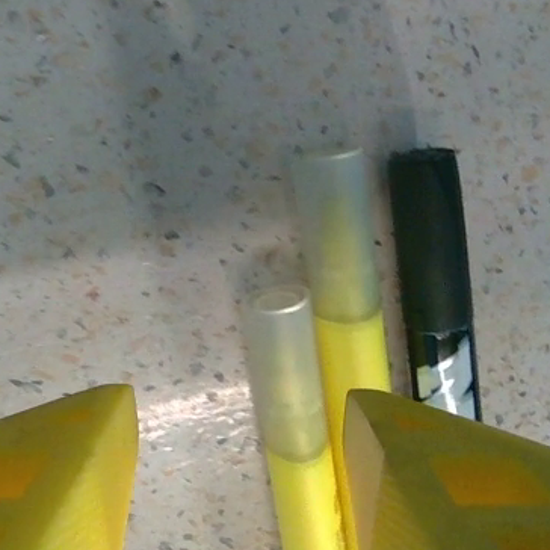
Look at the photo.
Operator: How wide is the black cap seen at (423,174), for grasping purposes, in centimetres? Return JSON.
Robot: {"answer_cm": 1.4}
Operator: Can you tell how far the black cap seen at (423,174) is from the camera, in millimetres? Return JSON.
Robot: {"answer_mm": 121}
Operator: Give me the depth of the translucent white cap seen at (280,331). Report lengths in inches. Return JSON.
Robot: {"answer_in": 5.0}
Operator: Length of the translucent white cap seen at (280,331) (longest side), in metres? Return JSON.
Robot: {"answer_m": 0.037}
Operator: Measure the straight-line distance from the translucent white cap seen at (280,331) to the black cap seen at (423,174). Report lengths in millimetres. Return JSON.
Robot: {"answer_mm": 45}
